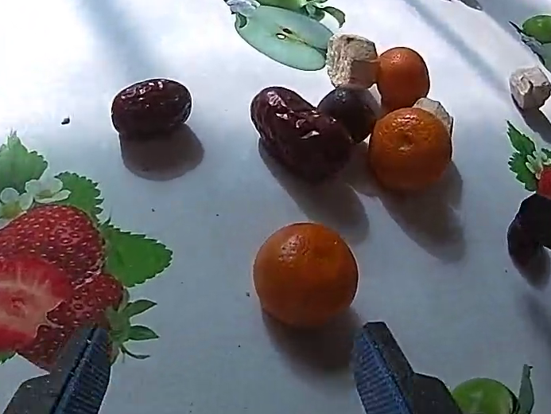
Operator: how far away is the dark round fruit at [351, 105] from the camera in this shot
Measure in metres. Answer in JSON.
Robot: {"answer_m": 0.195}
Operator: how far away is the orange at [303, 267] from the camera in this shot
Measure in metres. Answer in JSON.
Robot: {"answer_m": 0.142}
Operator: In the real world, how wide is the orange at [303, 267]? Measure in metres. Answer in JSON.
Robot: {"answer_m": 0.032}
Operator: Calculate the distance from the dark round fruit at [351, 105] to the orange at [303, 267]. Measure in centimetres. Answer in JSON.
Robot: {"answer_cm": 8.4}
